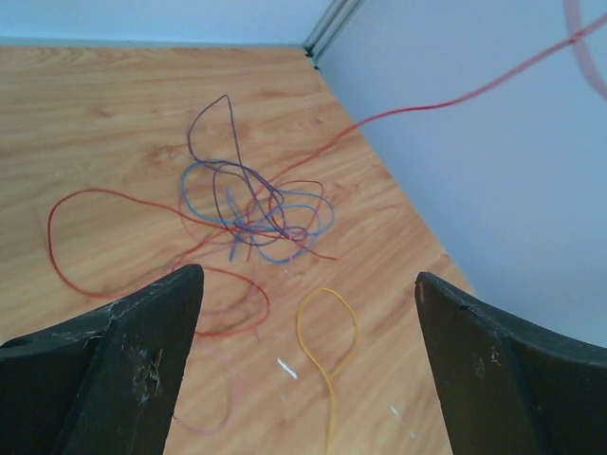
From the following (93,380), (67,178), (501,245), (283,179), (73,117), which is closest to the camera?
(93,380)

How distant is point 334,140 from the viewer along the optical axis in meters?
0.592

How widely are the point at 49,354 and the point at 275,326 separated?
323 millimetres

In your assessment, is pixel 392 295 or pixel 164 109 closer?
pixel 164 109

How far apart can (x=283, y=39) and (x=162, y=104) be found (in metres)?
0.325

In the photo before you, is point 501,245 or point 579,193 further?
point 501,245

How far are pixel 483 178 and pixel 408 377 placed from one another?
1.180 ft

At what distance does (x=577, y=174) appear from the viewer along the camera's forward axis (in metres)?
0.534

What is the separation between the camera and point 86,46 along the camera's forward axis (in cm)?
40.5

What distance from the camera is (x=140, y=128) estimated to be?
397 mm

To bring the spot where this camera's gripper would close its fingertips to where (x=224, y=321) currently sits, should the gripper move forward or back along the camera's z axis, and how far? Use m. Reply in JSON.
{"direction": "forward", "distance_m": 0.200}

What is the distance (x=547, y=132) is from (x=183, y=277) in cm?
59.2

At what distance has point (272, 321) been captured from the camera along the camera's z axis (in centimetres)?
37.8

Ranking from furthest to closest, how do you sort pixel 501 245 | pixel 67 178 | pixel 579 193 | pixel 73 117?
pixel 501 245
pixel 579 193
pixel 73 117
pixel 67 178

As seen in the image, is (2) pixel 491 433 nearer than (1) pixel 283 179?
Yes

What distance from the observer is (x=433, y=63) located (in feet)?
1.988

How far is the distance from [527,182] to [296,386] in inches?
18.73

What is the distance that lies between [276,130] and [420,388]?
388mm

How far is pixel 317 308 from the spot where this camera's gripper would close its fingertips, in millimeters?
278

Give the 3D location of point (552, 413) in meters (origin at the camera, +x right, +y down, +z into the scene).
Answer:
(0.043, 0.032, 0.064)

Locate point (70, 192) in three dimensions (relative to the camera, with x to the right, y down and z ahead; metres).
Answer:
(-0.211, -0.034, 0.324)

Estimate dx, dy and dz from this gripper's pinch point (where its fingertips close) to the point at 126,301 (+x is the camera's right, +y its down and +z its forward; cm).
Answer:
(-5.1, 0.2, -4.5)

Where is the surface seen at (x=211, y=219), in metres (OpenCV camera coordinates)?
(-0.104, -0.012, 0.394)

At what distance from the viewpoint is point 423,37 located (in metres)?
0.602

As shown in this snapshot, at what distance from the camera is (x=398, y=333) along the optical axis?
1.550 ft

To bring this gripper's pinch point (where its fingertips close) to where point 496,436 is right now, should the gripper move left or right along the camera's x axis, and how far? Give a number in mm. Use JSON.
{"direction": "right", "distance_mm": 43}

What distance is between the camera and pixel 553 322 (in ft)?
2.055
